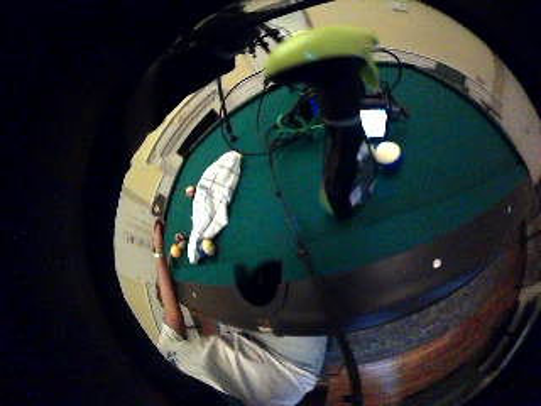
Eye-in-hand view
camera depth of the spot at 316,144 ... 0.354 metres
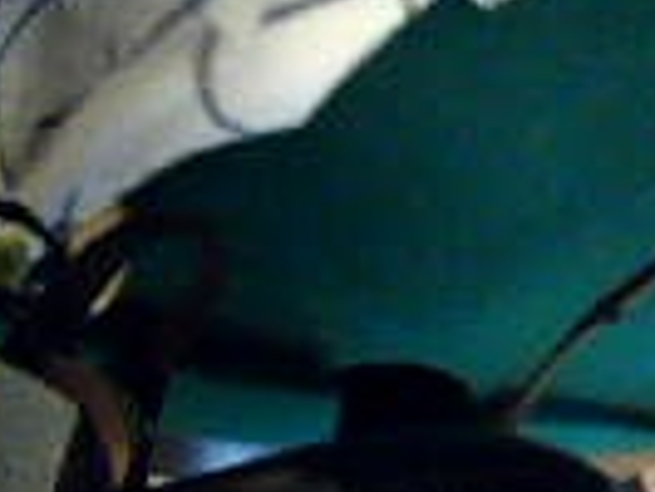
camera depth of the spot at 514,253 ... 0.179 metres
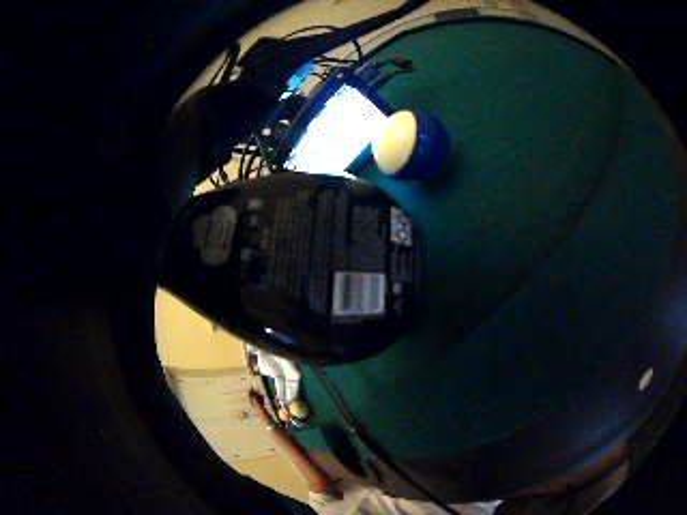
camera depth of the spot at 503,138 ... 0.114 metres
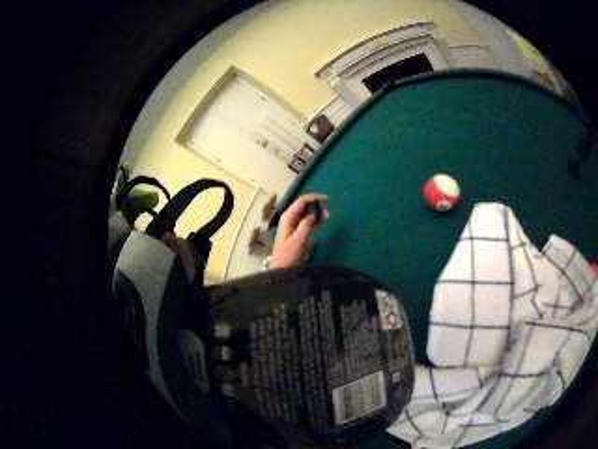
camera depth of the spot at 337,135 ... 0.778 metres
